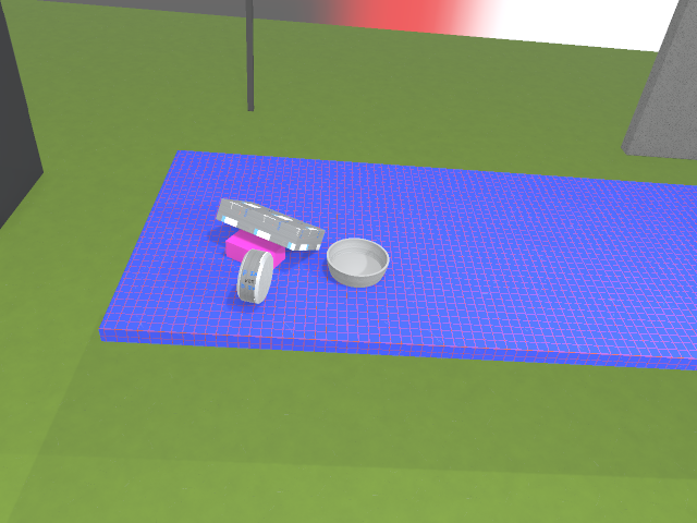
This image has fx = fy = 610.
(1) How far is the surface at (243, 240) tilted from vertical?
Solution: 90°
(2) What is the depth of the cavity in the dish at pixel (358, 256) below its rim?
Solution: 2.7cm
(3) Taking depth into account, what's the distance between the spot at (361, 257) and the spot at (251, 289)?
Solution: 24.5cm
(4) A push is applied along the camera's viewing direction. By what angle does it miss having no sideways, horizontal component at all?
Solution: 52°
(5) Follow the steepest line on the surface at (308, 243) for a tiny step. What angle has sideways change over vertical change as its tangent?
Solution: 0°
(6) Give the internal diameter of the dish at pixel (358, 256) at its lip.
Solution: 10.3cm
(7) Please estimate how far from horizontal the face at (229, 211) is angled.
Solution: 59°
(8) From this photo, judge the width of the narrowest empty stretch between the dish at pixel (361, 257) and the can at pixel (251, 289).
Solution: 9.8cm
